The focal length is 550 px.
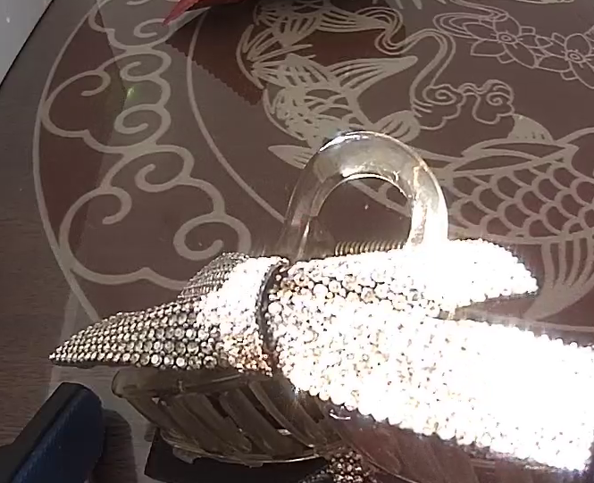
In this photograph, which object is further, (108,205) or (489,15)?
(489,15)

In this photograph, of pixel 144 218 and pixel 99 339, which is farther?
pixel 144 218

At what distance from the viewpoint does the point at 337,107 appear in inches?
6.49

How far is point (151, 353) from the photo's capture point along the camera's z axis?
0.288 ft

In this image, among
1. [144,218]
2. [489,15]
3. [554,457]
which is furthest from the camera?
[489,15]

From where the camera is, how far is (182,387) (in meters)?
0.089

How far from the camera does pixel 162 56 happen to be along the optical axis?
185 millimetres

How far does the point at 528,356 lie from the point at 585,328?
0.052m

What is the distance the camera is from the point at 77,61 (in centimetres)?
18.8

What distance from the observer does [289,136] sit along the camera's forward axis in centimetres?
15.9

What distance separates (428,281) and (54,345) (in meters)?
0.091

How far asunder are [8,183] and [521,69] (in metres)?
0.174

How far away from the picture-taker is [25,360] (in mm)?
123

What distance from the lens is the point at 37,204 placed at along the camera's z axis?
0.494 feet

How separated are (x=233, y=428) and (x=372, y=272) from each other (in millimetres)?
37

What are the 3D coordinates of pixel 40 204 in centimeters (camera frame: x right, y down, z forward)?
(-7.6, -1.1, 15.0)

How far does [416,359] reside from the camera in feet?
0.267

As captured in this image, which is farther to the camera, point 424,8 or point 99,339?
point 424,8

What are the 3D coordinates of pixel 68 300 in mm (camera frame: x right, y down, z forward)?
(-59, 15, 132)

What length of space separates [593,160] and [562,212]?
26mm

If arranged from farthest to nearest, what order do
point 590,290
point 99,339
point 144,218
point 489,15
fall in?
point 489,15 → point 144,218 → point 590,290 → point 99,339

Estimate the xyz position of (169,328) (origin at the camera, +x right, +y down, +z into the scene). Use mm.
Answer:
(-21, 14, 88)

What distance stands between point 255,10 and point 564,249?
0.467 ft
